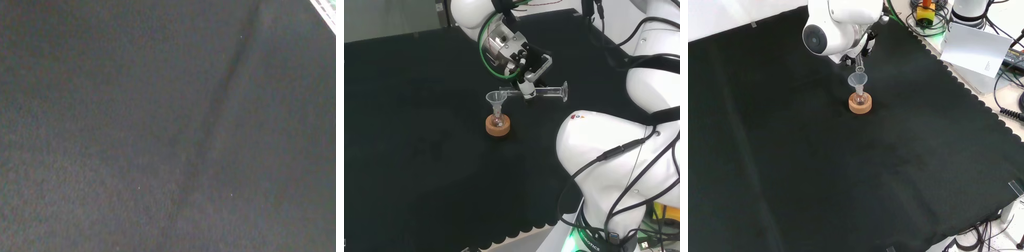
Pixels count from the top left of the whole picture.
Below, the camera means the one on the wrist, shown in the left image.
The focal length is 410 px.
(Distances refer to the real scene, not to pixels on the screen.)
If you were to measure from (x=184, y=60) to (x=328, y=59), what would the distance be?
0.12 m

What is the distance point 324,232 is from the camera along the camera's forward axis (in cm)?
35.4

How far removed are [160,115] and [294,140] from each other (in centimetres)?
11.5

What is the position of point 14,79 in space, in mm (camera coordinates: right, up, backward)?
(-89, 27, -247)

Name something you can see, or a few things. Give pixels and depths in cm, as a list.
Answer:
- cloth (131, 156): 28.0 cm

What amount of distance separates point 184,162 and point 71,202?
0.266 feet

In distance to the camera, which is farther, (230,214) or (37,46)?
(230,214)

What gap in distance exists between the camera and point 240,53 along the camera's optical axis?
296 millimetres

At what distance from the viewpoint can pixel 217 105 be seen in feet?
0.97

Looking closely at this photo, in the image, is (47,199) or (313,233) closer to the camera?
(47,199)

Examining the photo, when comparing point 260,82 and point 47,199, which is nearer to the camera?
point 47,199

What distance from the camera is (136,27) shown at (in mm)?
267

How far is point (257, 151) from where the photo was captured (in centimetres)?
31.6

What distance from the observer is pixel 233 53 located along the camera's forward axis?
29.5 centimetres

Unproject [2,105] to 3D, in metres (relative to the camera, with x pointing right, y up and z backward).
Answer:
(-0.096, 0.012, -0.247)

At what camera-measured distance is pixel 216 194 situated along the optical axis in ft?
1.01

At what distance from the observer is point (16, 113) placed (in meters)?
0.25

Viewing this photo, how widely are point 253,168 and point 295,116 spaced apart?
5.3 cm
